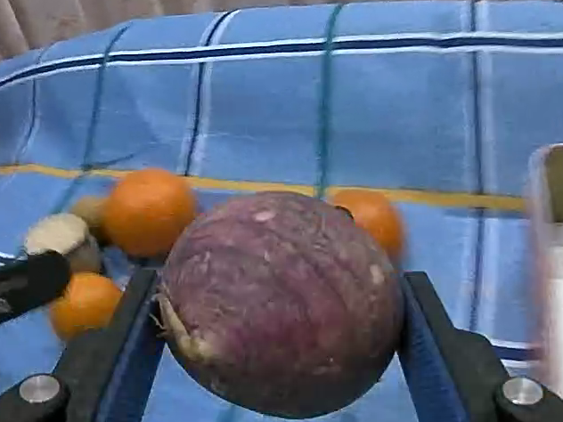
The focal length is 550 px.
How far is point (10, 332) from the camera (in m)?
0.234
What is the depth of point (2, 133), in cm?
40.4
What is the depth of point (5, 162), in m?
0.380
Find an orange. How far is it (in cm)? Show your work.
Position in the image: (148, 210)
Endpoints: (119, 246), (174, 175)
Size in the image = sqrt((174 - 119)^2 + (246 - 175)^2) = 90 px
Actual size: about 4.4 cm
Depth = focal length * actual size / size in the image = 550 * 4.4 / 90 = 26.9 cm
